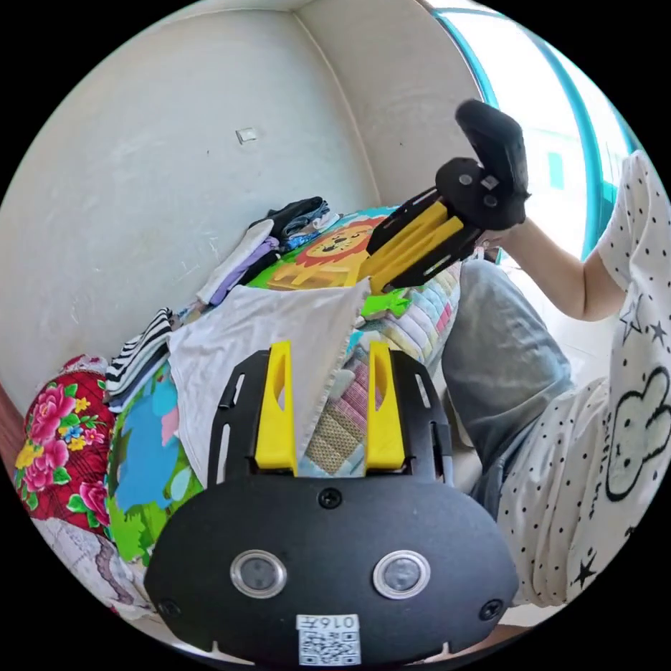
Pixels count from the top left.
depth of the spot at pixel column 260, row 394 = 8 cm
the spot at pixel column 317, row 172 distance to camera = 123 cm
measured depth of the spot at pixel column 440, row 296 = 39 cm
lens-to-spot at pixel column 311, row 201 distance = 89 cm
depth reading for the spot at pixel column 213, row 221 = 91 cm
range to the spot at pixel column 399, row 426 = 7 cm
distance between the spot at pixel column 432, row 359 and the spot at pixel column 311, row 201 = 94 cm
